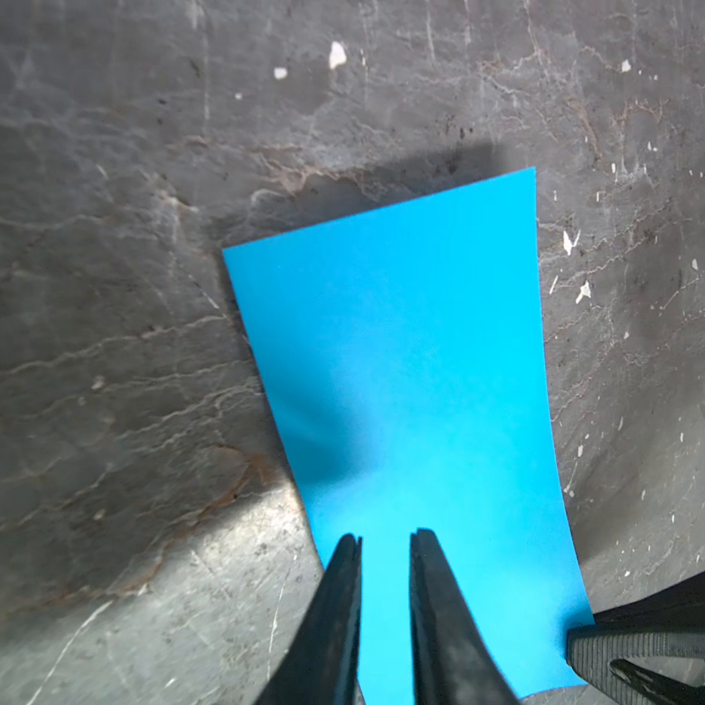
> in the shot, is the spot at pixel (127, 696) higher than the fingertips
No.
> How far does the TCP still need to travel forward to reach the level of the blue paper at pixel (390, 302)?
Roughly 3.1 centimeters.
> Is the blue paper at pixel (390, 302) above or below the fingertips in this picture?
Above.
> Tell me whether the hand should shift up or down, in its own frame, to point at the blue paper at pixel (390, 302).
Up.
